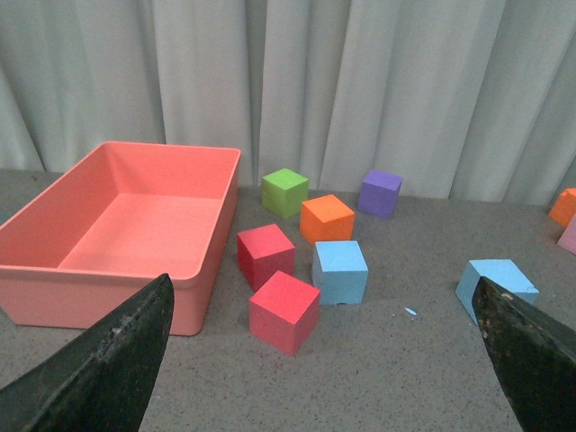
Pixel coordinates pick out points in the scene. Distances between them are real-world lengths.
[INFO] point-to-point distance point x=171, y=23–point x=331, y=30: 26.3 cm
[INFO] point-to-point distance point x=349, y=136–point x=496, y=208: 33.9 cm
[INFO] point-to-point distance point x=572, y=138–point x=461, y=77: 26.2 cm
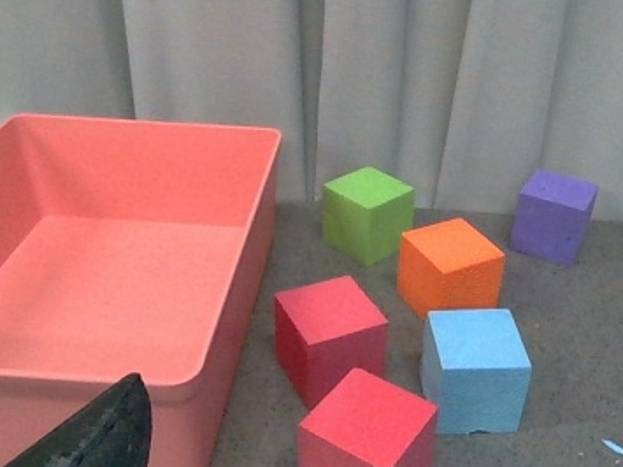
[INFO] point-to-point distance point x=39, y=86–point x=323, y=460: 49.2 cm
[INFO] point-to-point distance point x=418, y=137–point x=372, y=78: 8.7 cm
[INFO] point-to-point distance point x=567, y=206–point x=55, y=172: 47.3 cm
